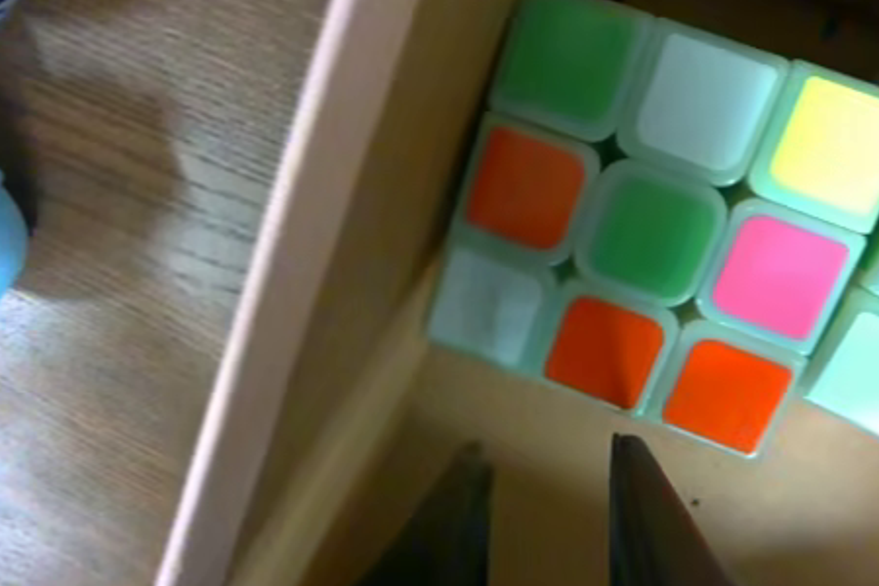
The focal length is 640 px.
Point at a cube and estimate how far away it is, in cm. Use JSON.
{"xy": [842, 125], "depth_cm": 8.4}
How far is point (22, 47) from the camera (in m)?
0.163
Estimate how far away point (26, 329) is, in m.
0.183
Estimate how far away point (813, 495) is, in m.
0.156
